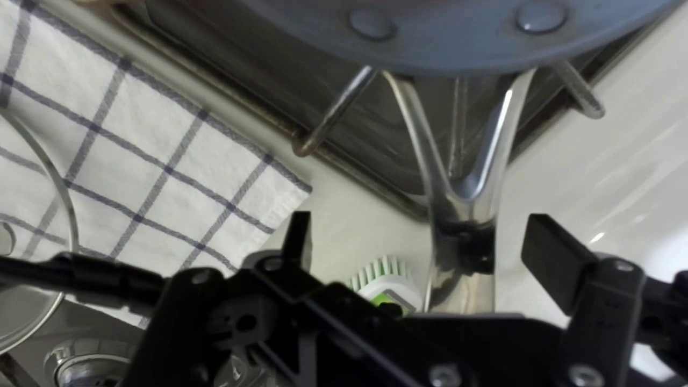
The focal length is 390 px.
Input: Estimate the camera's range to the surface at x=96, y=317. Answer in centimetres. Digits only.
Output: 28.8
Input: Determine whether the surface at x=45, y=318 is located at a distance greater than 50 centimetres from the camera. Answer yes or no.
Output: No.
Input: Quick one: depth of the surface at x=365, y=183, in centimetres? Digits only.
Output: 22.7
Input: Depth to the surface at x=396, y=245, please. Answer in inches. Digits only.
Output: 10.1
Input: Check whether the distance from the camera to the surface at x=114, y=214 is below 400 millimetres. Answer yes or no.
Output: Yes.
